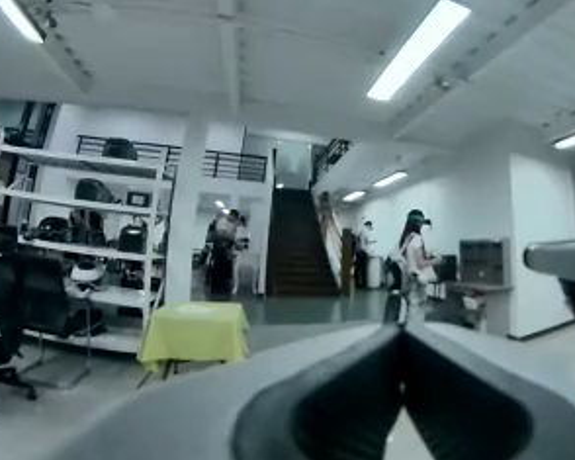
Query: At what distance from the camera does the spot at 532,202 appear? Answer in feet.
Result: 9.6
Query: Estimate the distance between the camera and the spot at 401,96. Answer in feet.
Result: 9.7
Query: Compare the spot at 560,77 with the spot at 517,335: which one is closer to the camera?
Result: spot at 560,77
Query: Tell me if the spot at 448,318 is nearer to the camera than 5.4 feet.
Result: No
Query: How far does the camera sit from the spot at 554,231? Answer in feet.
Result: 9.7
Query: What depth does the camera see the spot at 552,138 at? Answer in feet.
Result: 9.2
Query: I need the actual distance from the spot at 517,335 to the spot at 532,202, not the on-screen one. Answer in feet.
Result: 5.8
